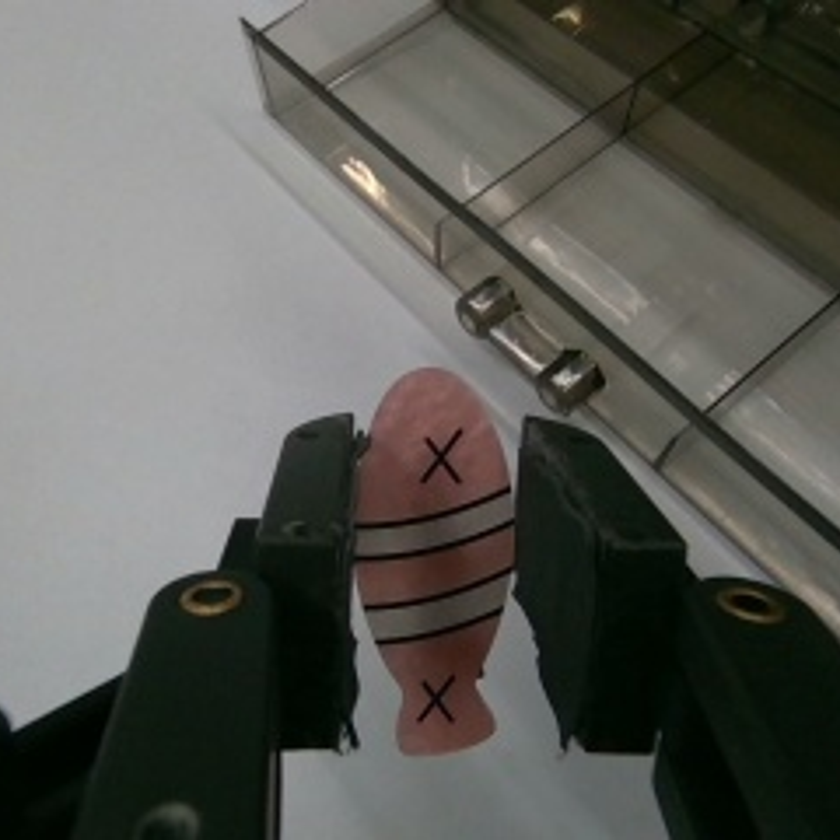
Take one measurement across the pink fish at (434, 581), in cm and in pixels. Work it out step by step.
Real size ≈ 5.0 cm
Opposite edges: (434, 369), (434, 754)
Size in pixels = 754 - 369 = 385 px
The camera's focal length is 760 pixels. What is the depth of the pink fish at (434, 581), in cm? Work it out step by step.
Depth = focal length · real size / size in pixels = 760 · 5.0 / 385 = 9.9 cm
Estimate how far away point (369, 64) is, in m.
0.23
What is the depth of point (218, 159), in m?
0.22
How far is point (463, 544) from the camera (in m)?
0.10
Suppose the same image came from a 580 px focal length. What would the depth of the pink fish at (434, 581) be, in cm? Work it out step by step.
Depth = focal length · real size / size in pixels = 580 · 5.0 / 385 = 7.5 cm
